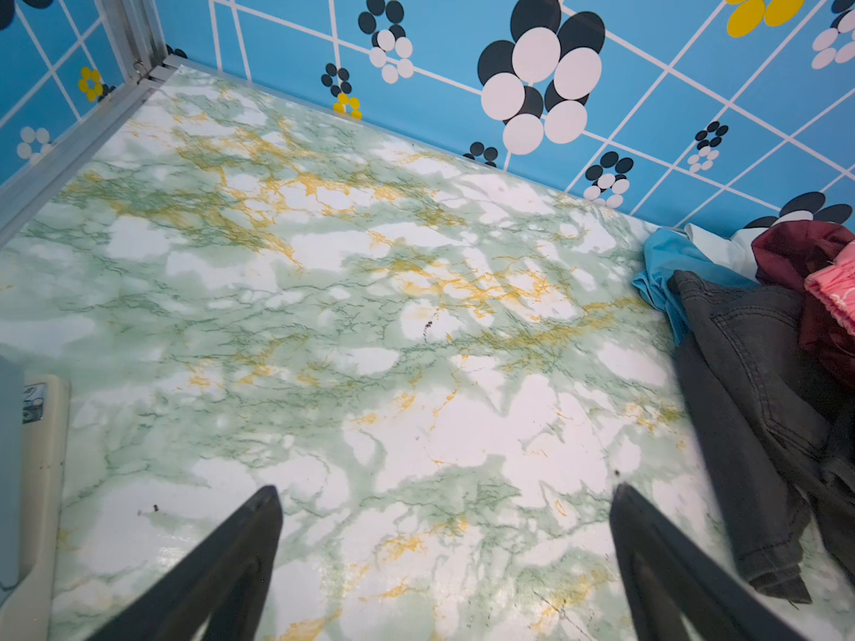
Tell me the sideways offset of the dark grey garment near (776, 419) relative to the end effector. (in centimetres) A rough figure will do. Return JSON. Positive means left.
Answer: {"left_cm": -31}
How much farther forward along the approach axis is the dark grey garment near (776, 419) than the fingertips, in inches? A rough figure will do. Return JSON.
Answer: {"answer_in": 7}
